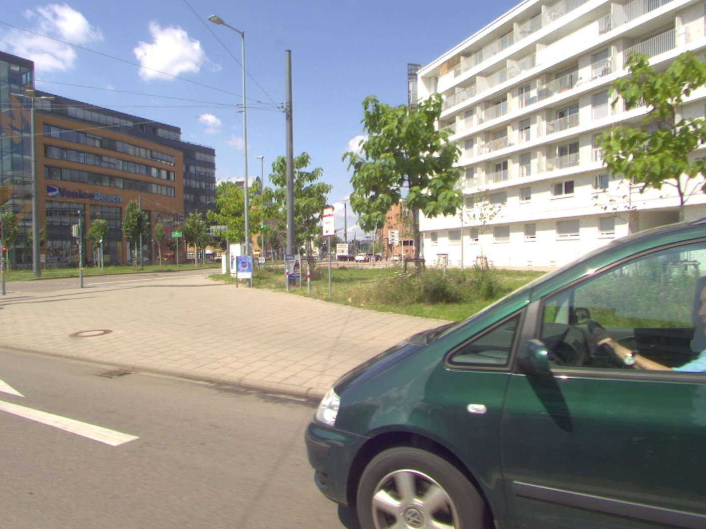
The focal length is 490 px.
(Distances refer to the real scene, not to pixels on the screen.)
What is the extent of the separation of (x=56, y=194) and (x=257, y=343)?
8239cm

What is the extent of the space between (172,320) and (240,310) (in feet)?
6.21

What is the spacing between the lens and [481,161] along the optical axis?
47.0 meters

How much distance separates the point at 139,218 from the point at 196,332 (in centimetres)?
3661

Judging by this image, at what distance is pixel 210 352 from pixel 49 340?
3.63 m

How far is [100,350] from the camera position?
7.93 m

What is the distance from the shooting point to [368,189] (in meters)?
14.7

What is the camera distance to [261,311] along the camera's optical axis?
12.1m

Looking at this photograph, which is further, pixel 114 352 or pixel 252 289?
pixel 252 289

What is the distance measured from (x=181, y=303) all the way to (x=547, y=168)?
33.8 m

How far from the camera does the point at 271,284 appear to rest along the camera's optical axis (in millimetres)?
21743

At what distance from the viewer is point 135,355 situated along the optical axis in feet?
24.8

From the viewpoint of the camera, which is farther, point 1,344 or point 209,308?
point 209,308

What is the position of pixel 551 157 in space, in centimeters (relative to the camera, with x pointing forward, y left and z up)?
(4054, -1583, 826)

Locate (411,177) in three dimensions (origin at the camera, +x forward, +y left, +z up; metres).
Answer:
(13.91, -1.62, 2.36)

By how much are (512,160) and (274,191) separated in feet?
91.5

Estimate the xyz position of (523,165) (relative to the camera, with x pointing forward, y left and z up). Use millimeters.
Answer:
(42949, -14380, 8139)

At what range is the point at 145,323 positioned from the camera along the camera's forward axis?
10.6m

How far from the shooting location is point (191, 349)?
7942 millimetres

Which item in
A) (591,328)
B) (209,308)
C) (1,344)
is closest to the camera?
(591,328)

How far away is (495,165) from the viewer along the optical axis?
4698 centimetres

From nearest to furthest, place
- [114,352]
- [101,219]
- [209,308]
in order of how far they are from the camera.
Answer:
[114,352] < [209,308] < [101,219]

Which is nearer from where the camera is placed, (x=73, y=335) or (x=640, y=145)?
(x=73, y=335)
